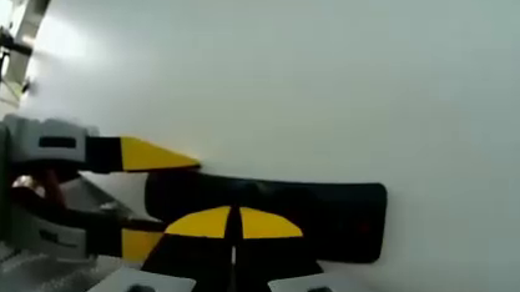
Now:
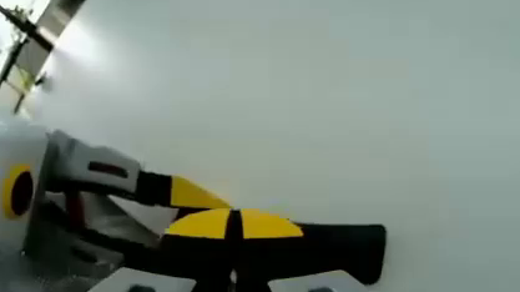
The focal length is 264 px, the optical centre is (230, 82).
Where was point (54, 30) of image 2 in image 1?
[32, 35]
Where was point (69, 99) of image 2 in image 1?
[52, 98]
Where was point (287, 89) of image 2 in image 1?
[250, 25]
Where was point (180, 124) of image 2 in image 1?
[149, 93]
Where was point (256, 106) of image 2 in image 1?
[220, 53]
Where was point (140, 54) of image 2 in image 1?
[104, 32]
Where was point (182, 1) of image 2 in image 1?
out of view
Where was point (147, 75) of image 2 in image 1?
[113, 51]
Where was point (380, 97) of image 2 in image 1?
[361, 12]
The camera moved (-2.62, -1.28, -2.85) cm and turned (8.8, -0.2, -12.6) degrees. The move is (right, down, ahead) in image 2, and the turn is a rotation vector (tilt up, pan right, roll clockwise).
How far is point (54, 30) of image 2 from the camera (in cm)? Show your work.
Same point in image 1: (32, 35)
Lens distortion: too large to triangulate
Depth ≈ 187.3 cm
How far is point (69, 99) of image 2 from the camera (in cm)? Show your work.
Same point in image 1: (52, 98)
Lens distortion: too large to triangulate
Depth ≈ 42.9 cm
